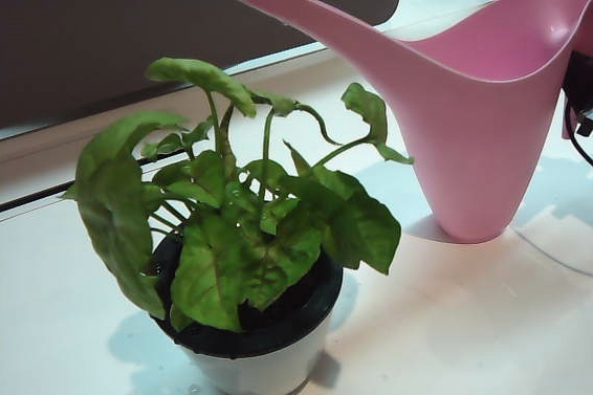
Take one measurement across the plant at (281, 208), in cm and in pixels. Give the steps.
Actual size ≈ 15.4 cm
Endpoints: (75, 178), (399, 226)
Size in pixels = √((399 − 75)² + (226 − 178)²) = 328 px
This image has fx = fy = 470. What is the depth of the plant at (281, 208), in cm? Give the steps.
Depth = focal length × actual size / size in pixels = 470 × 15.4 / 328 = 22.1 cm
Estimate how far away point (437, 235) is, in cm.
51.9
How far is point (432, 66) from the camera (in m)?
0.324
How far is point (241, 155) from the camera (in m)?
0.600
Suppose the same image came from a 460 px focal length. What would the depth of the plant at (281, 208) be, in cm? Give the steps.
Depth = focal length × actual size / size in pixels = 460 × 15.4 / 328 = 21.6 cm
